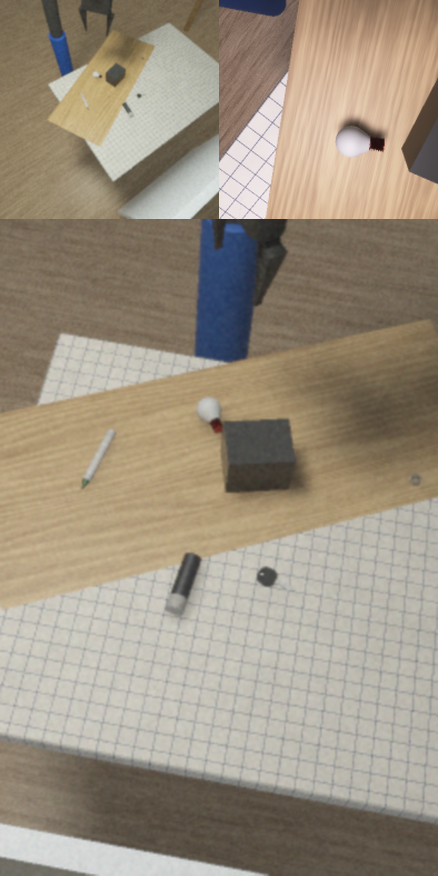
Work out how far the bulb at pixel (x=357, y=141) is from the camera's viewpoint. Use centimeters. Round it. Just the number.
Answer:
33
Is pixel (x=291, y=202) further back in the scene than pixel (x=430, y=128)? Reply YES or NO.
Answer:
YES.
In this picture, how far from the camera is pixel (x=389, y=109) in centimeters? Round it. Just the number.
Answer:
35
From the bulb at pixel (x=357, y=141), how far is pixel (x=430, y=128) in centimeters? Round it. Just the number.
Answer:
7
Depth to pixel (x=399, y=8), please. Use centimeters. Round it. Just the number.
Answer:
33
